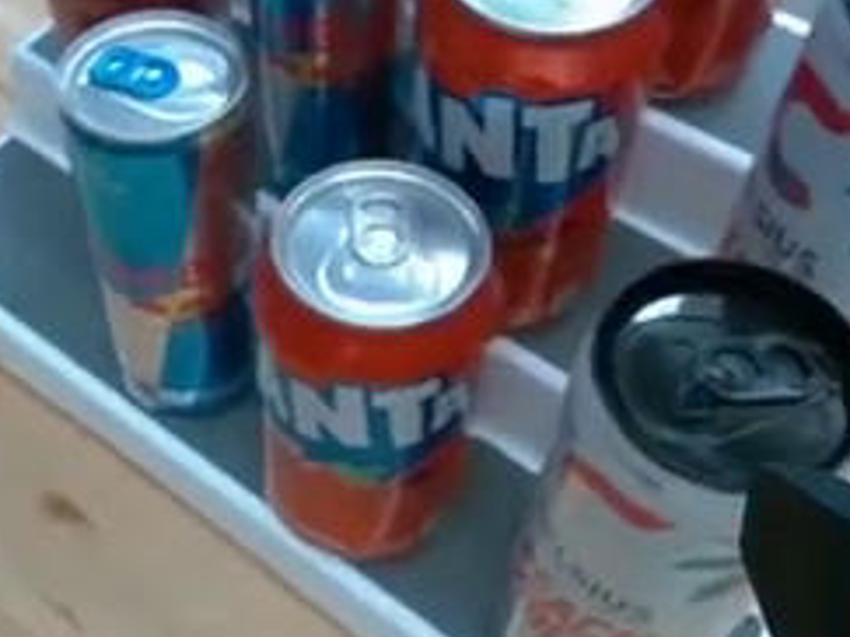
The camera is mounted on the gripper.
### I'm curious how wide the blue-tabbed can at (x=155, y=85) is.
4.8 centimeters

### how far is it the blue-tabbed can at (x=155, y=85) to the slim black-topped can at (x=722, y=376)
16.2 centimeters

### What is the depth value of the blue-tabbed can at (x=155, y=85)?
30.3 centimeters

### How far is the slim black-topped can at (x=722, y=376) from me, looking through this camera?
22.0 centimeters

